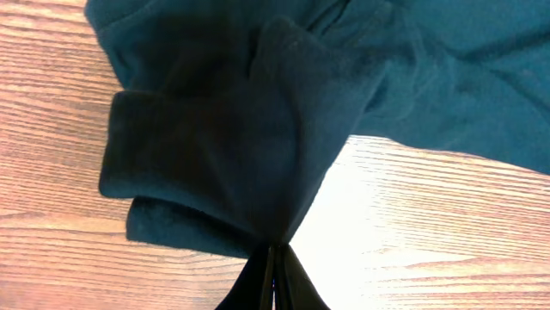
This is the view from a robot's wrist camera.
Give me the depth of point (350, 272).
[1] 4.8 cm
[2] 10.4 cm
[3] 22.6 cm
3
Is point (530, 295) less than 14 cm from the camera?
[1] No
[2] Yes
1
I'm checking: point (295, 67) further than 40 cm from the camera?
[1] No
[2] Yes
1
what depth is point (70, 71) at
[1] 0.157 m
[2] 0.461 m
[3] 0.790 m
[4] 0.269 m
1
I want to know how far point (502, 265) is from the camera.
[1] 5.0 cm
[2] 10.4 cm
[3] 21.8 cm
3
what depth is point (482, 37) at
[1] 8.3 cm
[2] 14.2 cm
2
